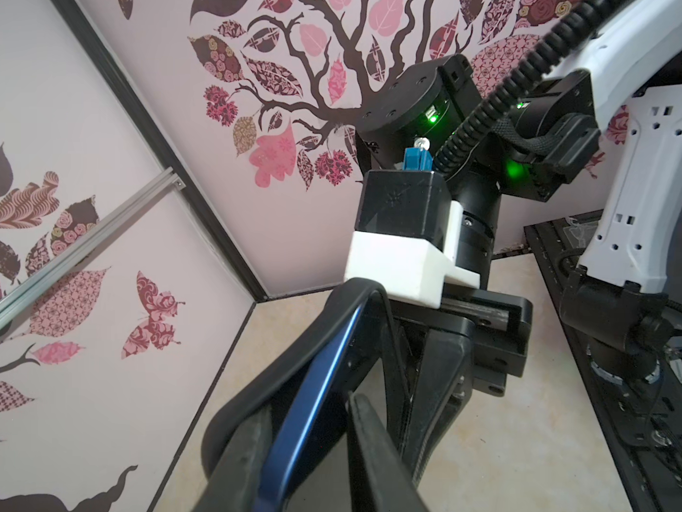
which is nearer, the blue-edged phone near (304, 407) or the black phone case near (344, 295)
The blue-edged phone
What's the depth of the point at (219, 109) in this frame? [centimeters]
70.7 cm
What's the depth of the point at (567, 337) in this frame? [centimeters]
53.7 cm
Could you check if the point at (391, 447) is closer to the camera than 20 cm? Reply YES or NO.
YES
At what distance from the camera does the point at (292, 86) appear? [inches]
25.5 in
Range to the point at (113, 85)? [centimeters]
69.3 cm
